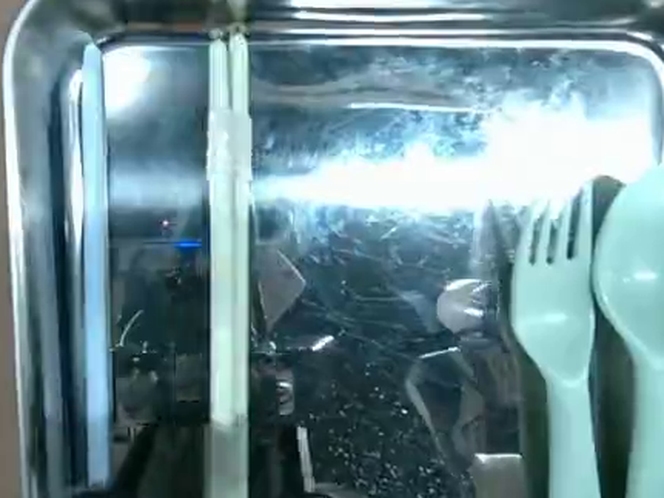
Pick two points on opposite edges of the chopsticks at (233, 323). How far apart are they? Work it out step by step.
Physical size: about 1.1 cm
Opposite edges: (210, 323), (249, 323)
Size in pixels = 249 - 210 = 39 px
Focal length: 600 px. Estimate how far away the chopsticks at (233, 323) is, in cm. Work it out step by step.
Depth = focal length * physical size / size in pixels = 600 * 1.1 / 39 = 16.9 cm
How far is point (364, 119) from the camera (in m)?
0.178
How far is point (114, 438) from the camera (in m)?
0.177
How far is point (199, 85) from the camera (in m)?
0.175
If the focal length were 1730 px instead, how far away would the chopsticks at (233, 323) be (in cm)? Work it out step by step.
Depth = focal length * physical size / size in pixels = 1730 * 1.1 / 39 = 48.8 cm
